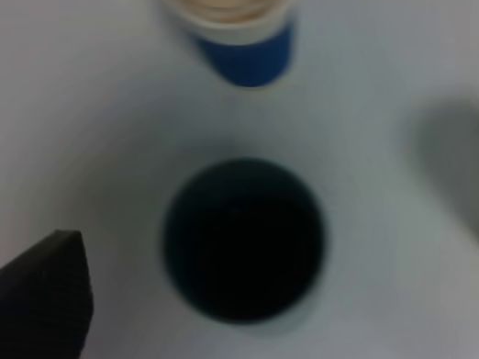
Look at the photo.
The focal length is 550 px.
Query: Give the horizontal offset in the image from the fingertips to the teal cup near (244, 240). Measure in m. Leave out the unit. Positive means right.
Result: -0.031
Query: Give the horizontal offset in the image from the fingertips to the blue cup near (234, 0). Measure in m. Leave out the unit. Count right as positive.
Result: -0.033
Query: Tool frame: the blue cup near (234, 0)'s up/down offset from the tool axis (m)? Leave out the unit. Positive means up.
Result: 0.032
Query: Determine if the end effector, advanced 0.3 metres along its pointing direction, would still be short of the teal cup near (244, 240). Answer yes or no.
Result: no
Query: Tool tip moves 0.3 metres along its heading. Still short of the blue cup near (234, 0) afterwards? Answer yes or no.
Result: no
